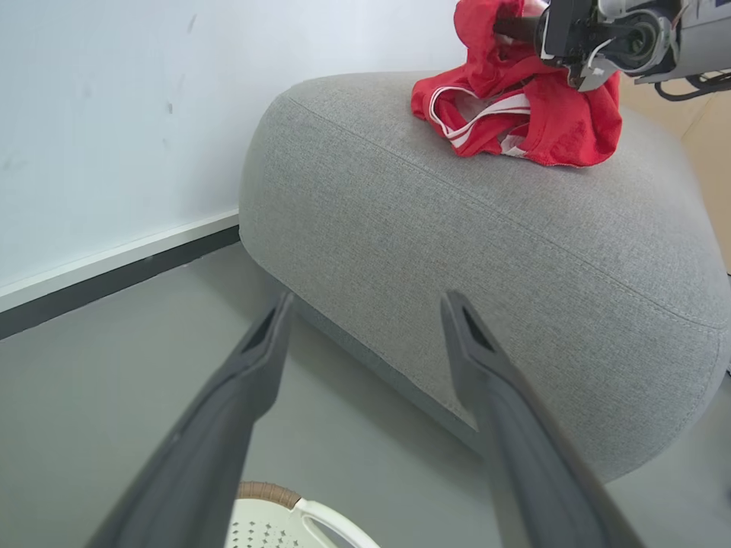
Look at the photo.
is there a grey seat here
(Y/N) Y
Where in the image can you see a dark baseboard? 68,297
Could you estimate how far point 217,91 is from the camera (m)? 0.493m
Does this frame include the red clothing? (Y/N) Y
